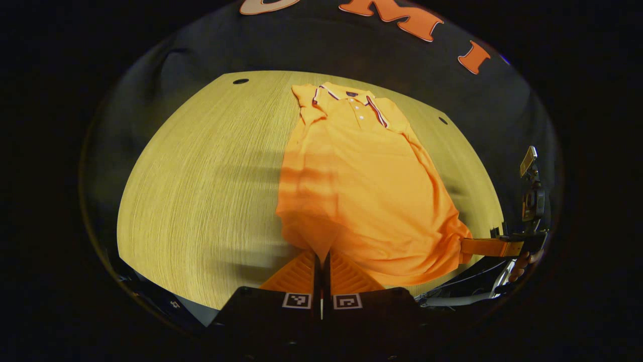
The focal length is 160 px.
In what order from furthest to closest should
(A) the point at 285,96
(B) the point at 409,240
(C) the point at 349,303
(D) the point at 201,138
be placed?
(A) the point at 285,96 → (D) the point at 201,138 → (B) the point at 409,240 → (C) the point at 349,303

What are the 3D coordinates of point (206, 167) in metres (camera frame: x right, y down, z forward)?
(-0.182, -0.029, 0.207)

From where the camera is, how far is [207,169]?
20.6cm

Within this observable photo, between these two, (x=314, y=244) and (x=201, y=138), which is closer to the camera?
(x=314, y=244)

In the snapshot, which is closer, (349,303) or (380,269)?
(349,303)

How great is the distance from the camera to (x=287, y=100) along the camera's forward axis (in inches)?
13.36

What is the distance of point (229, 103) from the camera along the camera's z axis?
1.003 ft

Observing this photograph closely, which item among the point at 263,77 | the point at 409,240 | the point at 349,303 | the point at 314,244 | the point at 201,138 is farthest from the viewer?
the point at 263,77

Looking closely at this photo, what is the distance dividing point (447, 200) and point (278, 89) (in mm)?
525

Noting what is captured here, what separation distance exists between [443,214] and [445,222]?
1.7 centimetres

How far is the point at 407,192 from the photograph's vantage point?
246 mm

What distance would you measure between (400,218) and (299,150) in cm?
19.7

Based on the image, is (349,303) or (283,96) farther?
(283,96)

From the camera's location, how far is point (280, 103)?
12.85 inches

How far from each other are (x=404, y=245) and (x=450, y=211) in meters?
0.141

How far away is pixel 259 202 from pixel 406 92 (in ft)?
2.615

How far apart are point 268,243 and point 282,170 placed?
0.117 metres

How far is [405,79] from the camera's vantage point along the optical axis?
0.490 meters

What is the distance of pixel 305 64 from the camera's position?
0.465 m

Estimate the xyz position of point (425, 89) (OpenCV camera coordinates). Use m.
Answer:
(0.497, -0.510, 0.515)

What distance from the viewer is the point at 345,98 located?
37.9 centimetres

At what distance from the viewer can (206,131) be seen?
245 millimetres

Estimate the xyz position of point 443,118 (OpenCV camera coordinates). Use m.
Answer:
(0.610, -0.367, 0.566)
